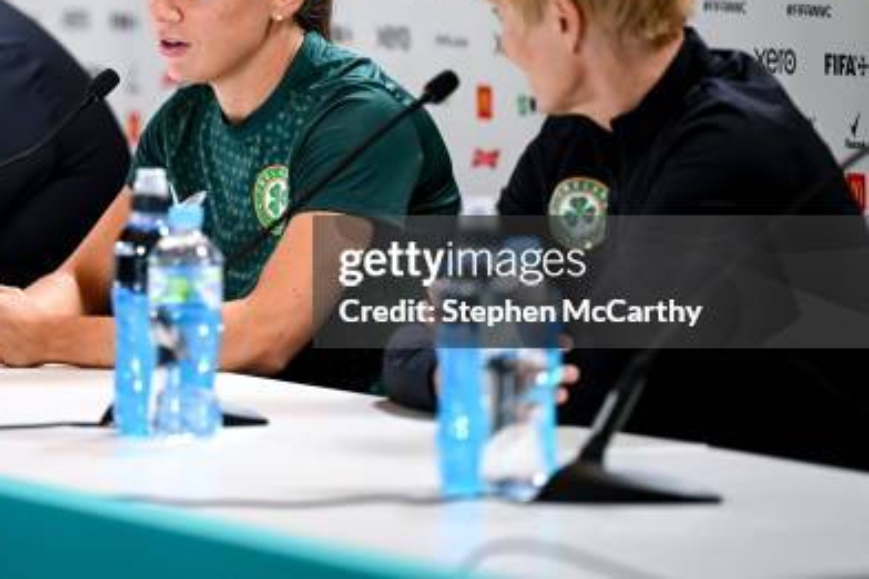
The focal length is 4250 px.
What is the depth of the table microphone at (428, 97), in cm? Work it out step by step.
Edges: (239, 257), (451, 69)
Physical span across the view: about 33.4 cm
Span in the image = sqrt((451 - 239)^2 + (257 - 69)^2) = 283 px
Distance = focal length * physical span / span in the image = 4250 * 33.4 / 283 = 501.6 cm
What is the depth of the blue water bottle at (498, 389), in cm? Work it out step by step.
Edges: (497, 276), (503, 498)
Physical span across the view: about 22.4 cm
Span in the image = sqrt((503 - 497)^2 + (498 - 276)^2) = 222 px
Distance = focal length * physical span / span in the image = 4250 * 22.4 / 222 = 428.8 cm
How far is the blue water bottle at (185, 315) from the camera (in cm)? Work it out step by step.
Edges: (186, 199), (185, 435)
Physical span across the view: about 26.1 cm
Span in the image = sqrt((186 - 185)^2 + (435 - 199)^2) = 236 px
Distance = focal length * physical span / span in the image = 4250 * 26.1 / 236 = 470.0 cm
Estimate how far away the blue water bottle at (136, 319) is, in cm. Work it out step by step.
Edges: (148, 167), (123, 435)
Physical span across the view: about 30.5 cm
Span in the image = sqrt((148 - 123)^2 + (435 - 167)^2) = 269 px
Distance = focal length * physical span / span in the image = 4250 * 30.5 / 269 = 481.9 cm
